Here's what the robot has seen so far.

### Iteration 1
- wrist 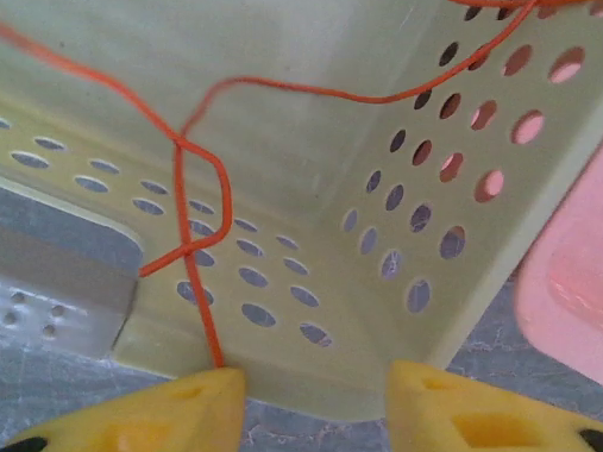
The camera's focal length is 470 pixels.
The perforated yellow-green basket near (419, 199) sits twelve centimetres from the camera.
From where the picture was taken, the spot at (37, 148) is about twelve centimetres away.
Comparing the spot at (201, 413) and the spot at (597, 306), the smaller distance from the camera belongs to the spot at (201, 413).
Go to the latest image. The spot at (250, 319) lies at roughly ten centimetres from the camera.

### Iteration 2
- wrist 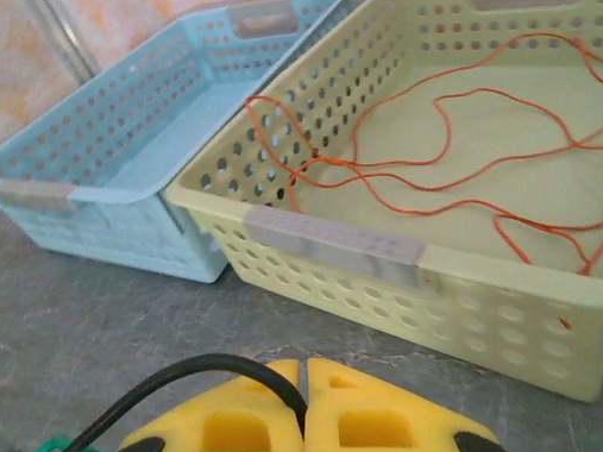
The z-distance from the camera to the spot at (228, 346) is twenty-six centimetres.

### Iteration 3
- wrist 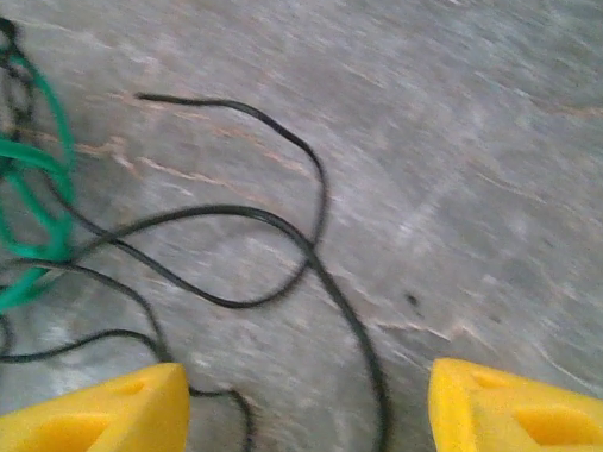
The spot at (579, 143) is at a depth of eleven centimetres.
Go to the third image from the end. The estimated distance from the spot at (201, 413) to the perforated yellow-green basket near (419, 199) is eight centimetres.
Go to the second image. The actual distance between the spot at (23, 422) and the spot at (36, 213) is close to thirteen centimetres.

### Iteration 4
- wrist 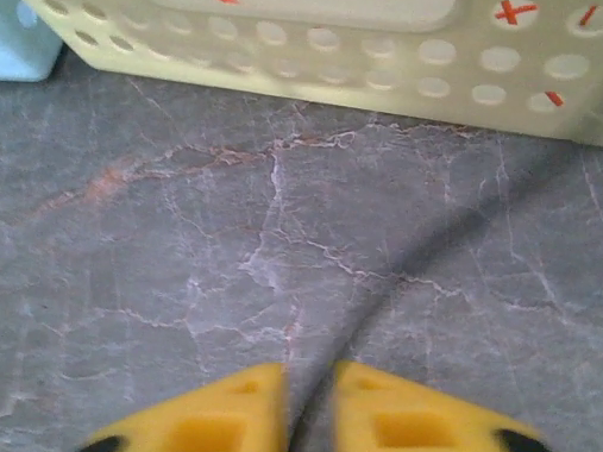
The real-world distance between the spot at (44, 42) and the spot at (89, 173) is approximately six centimetres.
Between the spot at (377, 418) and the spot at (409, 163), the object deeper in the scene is the spot at (409, 163).
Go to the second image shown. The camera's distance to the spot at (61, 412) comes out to twenty-six centimetres.

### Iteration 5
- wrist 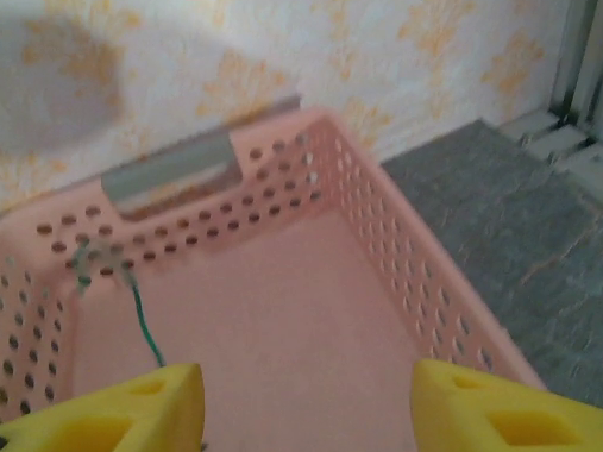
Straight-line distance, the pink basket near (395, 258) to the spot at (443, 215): ten centimetres.
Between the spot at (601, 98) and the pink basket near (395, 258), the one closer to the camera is the pink basket near (395, 258).
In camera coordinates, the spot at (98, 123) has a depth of twenty-six centimetres.

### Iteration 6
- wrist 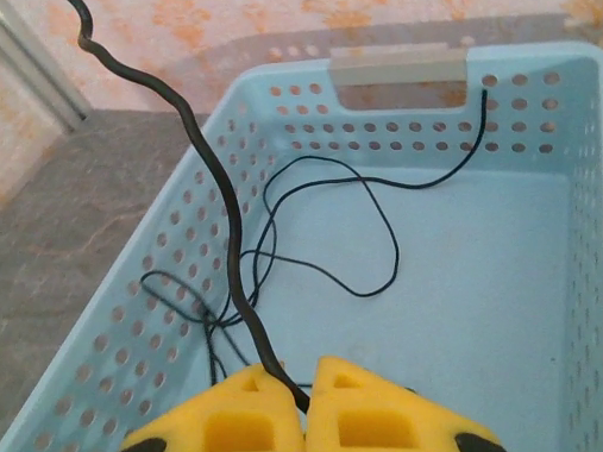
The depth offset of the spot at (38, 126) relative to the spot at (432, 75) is twenty-five centimetres.
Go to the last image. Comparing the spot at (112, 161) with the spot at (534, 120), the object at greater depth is the spot at (112, 161).
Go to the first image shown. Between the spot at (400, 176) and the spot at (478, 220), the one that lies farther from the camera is the spot at (400, 176).
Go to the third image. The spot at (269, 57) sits thirteen centimetres from the camera.
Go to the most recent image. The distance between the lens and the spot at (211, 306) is twenty-eight centimetres.
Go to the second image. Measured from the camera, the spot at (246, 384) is eight centimetres away.
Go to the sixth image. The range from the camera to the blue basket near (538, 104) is twenty-four centimetres.
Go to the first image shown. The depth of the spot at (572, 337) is ten centimetres.
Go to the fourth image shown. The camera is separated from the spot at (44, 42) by seventeen centimetres.
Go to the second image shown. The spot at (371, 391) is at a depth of eight centimetres.
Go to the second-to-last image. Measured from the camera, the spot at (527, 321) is twenty-five centimetres away.
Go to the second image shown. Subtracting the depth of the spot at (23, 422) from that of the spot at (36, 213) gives six centimetres.
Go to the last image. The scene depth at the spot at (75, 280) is thirty-six centimetres.
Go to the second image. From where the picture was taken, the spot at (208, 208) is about twenty-one centimetres away.
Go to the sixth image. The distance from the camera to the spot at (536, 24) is twenty-five centimetres.
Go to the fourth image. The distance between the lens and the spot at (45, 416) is fourteen centimetres.
